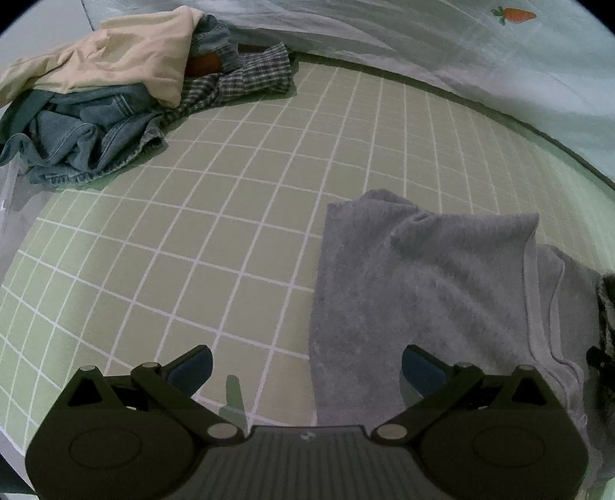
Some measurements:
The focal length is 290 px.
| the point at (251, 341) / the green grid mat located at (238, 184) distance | 13.6 centimeters. |
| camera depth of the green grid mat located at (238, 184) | 23.1 centimeters. |
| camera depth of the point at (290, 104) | 29.2 centimeters. |
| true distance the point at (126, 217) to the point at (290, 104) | 22.3 centimeters. |
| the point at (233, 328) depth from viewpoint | 17.9 centimeters. |
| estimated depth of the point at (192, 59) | 24.9 centimeters. |
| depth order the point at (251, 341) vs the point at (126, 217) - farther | The point at (126, 217). |
